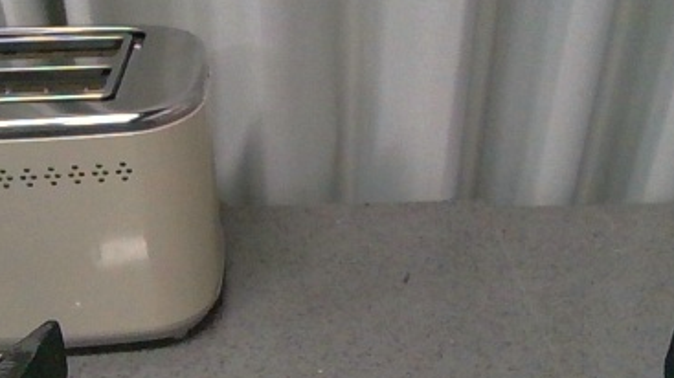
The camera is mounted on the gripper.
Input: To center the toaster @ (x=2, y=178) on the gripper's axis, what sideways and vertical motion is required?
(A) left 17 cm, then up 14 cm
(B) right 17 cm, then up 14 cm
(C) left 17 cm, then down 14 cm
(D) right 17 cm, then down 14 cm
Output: C
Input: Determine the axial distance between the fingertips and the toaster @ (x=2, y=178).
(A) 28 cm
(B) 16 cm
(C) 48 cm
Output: A
